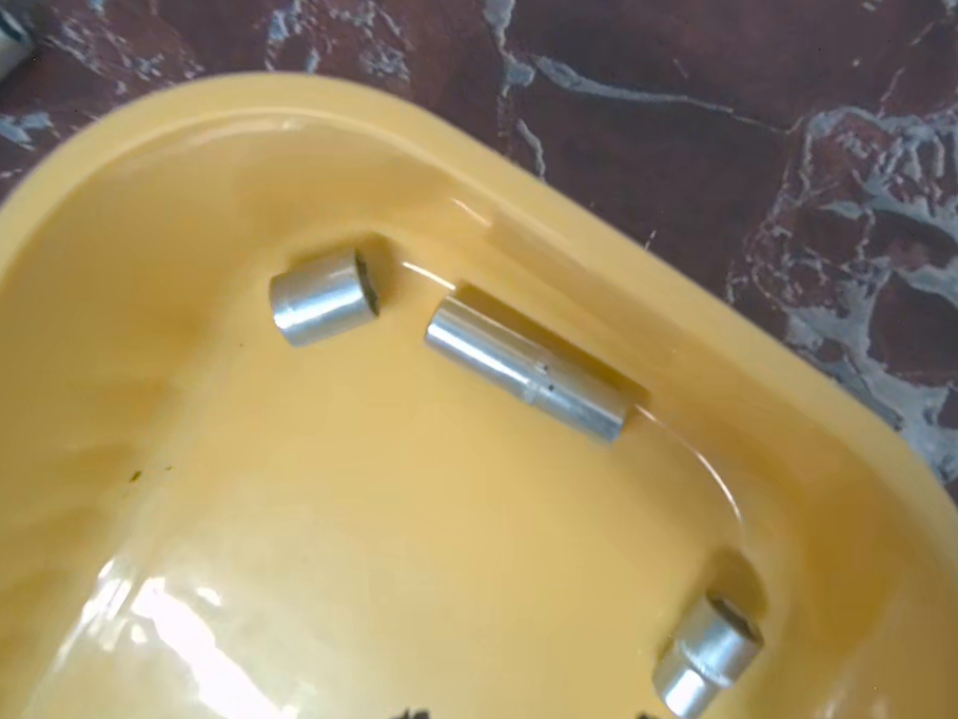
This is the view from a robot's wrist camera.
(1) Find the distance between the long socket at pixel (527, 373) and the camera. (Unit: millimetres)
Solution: 154 millimetres
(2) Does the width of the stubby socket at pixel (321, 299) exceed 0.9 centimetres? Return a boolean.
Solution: true
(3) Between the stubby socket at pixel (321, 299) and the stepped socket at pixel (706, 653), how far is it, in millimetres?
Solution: 107 millimetres
